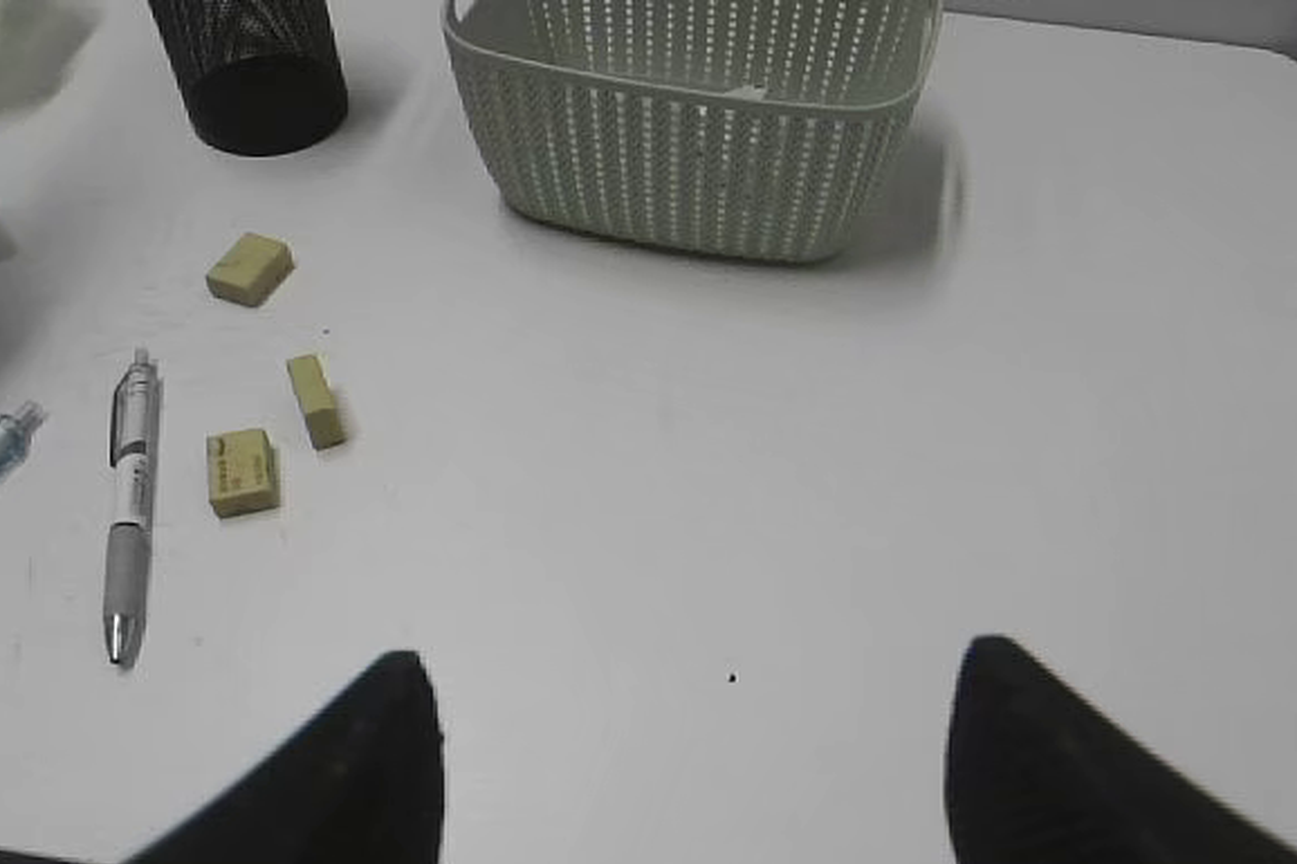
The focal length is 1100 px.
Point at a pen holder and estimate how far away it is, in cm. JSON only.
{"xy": [254, 61], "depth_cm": 51.1}
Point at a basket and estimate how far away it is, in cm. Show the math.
Location: (734, 129)
Edges: (472, 131), (903, 131)
Size in the image = 903 - 472 = 431 px
True size: about 18.4 cm
Depth = focal length * true size / size in the image = 1100 * 18.4 / 431 = 47.0 cm
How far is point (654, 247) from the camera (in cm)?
51.1
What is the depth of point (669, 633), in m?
0.385
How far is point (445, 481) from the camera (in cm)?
42.1
